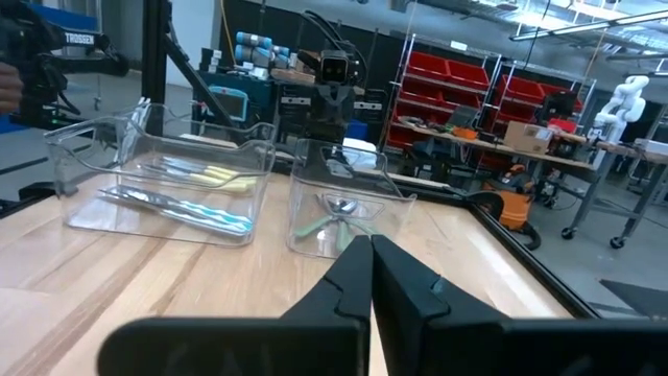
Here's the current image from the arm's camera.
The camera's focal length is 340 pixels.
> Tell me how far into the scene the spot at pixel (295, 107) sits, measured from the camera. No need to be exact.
~0.6 metres
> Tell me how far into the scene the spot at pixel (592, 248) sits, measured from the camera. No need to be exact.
~3.1 metres
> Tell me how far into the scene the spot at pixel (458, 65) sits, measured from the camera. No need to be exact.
~4.1 metres
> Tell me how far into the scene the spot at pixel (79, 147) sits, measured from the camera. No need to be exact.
~0.4 metres
